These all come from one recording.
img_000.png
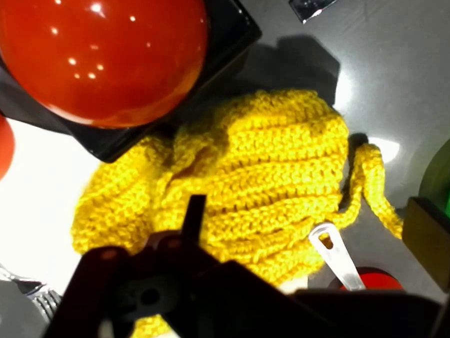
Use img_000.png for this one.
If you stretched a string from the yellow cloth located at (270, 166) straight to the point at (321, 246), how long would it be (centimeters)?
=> About 7.1 centimeters
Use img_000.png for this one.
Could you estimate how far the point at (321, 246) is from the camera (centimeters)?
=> About 26.4 centimeters
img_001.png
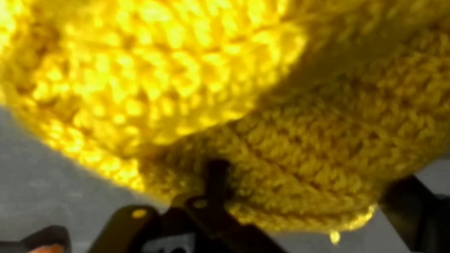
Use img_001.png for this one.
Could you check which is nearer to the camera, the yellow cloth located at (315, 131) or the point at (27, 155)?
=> The yellow cloth located at (315, 131)
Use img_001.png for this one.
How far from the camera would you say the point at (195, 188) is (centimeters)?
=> About 14.3 centimeters
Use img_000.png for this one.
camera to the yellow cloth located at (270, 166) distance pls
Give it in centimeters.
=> About 25.1 centimeters
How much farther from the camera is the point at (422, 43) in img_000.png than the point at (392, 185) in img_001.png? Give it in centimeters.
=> 9.4 centimeters
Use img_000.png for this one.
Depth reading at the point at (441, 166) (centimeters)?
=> About 26.6 centimeters
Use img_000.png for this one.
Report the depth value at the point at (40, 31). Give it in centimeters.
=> About 13.2 centimeters
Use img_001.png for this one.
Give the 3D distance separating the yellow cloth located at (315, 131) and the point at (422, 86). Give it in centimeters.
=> About 3.8 centimeters
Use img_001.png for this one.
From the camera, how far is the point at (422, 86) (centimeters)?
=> About 11.9 centimeters
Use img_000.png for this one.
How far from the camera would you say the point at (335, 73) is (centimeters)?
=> About 24.6 centimeters
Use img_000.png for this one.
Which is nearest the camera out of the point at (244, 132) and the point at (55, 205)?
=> The point at (244, 132)
